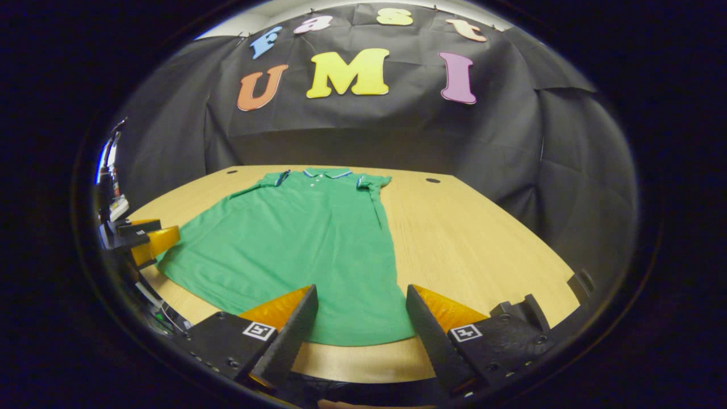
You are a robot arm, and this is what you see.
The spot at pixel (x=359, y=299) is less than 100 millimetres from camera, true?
no

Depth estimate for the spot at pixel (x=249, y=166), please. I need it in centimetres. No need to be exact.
76 centimetres

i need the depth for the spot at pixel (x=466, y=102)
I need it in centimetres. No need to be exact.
52 centimetres

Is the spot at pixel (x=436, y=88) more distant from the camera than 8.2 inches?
yes

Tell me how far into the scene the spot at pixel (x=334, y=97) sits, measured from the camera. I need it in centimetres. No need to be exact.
61 centimetres

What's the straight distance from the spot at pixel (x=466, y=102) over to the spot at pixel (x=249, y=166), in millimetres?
1050 millimetres

